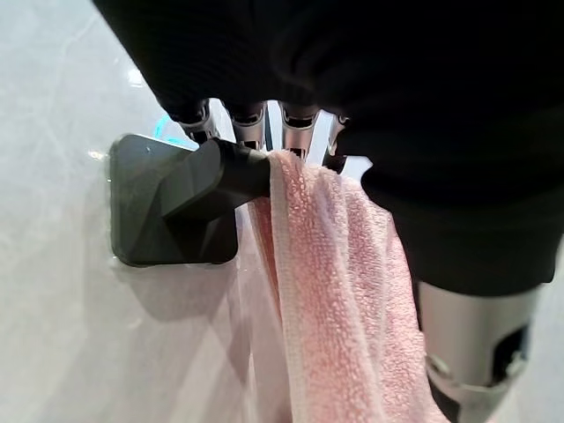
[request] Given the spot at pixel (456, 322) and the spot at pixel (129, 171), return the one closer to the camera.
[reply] the spot at pixel (456, 322)
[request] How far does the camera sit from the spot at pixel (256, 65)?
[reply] 74 millimetres
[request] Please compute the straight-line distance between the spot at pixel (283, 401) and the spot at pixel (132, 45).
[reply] 220 millimetres
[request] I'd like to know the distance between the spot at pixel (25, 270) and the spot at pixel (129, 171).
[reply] 71 millimetres
